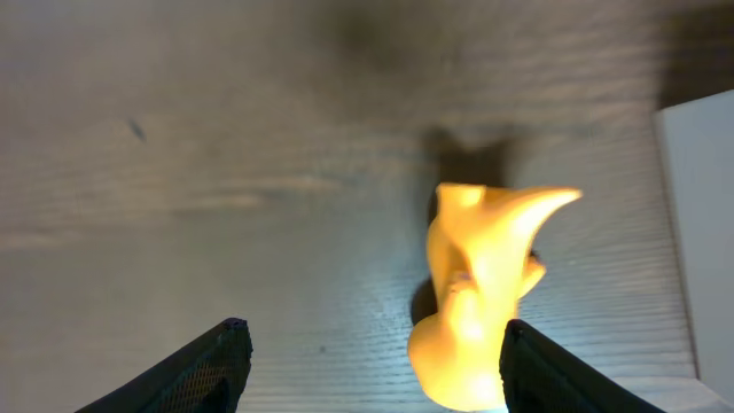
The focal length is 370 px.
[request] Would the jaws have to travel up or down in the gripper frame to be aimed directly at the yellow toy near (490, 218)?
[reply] down
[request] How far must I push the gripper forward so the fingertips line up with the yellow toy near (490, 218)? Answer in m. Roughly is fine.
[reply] 0.11
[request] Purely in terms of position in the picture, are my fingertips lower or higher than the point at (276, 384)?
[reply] Higher
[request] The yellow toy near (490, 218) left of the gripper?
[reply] No
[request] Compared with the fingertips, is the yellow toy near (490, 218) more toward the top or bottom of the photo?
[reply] Top
